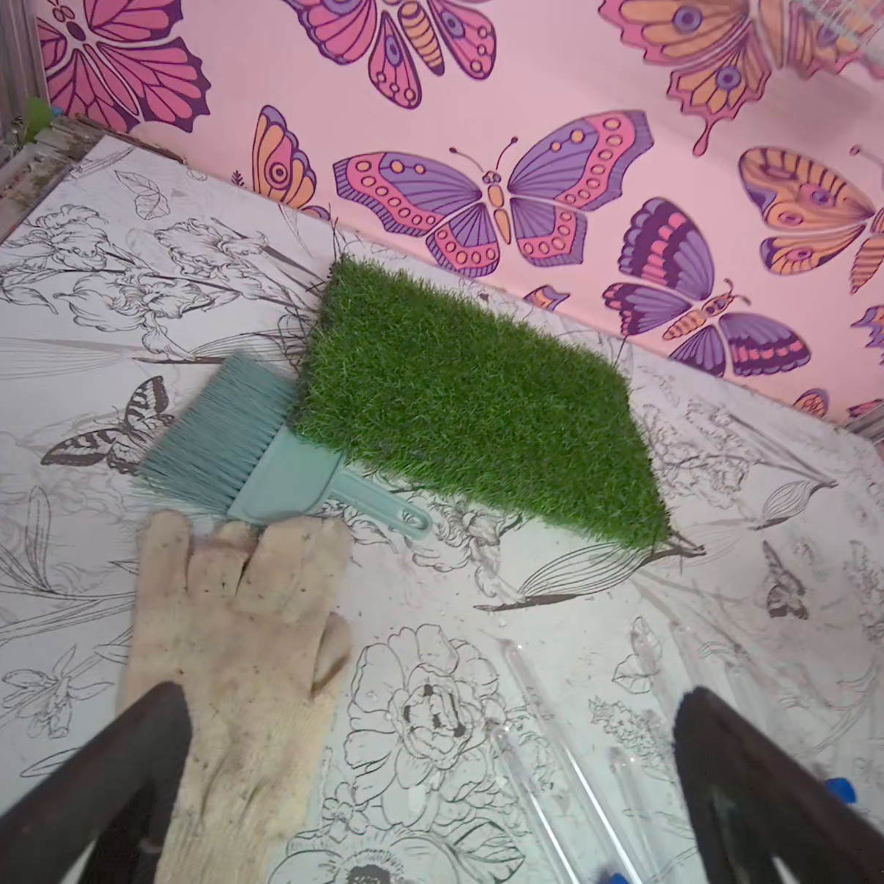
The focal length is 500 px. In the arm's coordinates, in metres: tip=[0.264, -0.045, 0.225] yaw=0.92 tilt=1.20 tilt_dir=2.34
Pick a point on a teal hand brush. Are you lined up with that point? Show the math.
Teal hand brush: at (230, 462)
Going straight down, the gripper lands at: (275, 815)
Gap right in the image ≈ -0.069 m
Gap up in the image ≈ 0.181 m
Image right, in the arm's axes = (cos(yaw), sin(yaw)) = (cos(0.92), sin(0.92)) = (0.606, 0.796)
Image up, in the arm's axes = (-sin(yaw), cos(yaw)) = (-0.796, 0.606)
Move = gap right × image right + gap up × image up = -0.069 × (0.606, 0.796) + 0.181 × (-0.796, 0.606) = (-0.186, 0.055) m
New position = tip + move = (0.264, -0.045) + (-0.186, 0.055) = (0.078, 0.010) m
Length of the move = √((-0.186)² + 0.055²) = 0.194 m
Lined up (within 0.02 m)? 0.194 ≥ 0.02, so no
